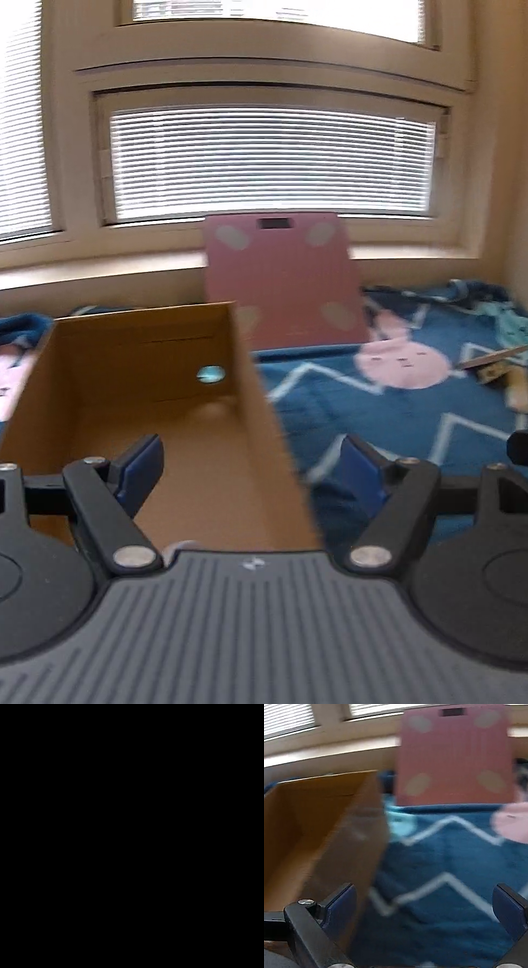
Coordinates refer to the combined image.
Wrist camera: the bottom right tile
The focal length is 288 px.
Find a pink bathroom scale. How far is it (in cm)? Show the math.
Location: (456, 754)
Opposite edges: (397, 755), (512, 752)
Size in pixels = √((512 − 397)² + (755 − 752)²) = 115 px
True size ≈ 25.9 cm
Distance = focal length × true size ÷ size in pixels = 288 × 25.9 ÷ 115 = 64.9 cm
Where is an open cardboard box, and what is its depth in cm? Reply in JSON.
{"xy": [290, 842], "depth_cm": 53.4}
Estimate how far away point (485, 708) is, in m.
0.628
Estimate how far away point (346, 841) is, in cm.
34.8
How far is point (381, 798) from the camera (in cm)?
47.7
